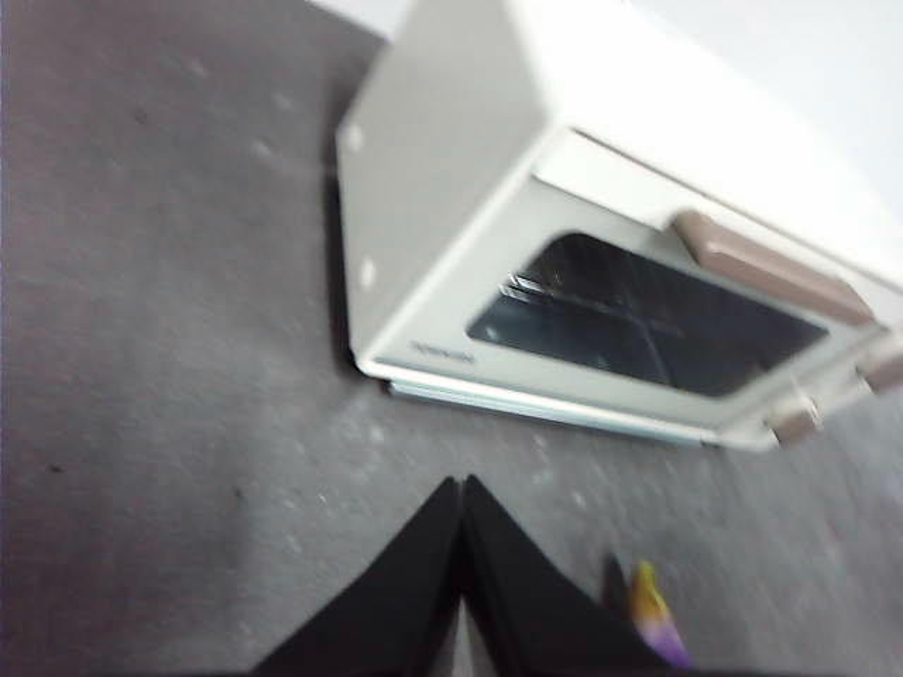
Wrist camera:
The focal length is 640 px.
How much more forward travel do the fingers need to be level with the handle at (720,250)? Use centimetres. A rough figure will do.
=> 16 centimetres.
Could you work out how far sideways the hand has to go to line up with the handle at (720,250)? Use centimetres. A rough figure will do.
=> Right by 11 centimetres.
In this camera frame, is the handle at (720,250) above or below where the gripper is pointing, i.e. should it move up or down?
=> Up.
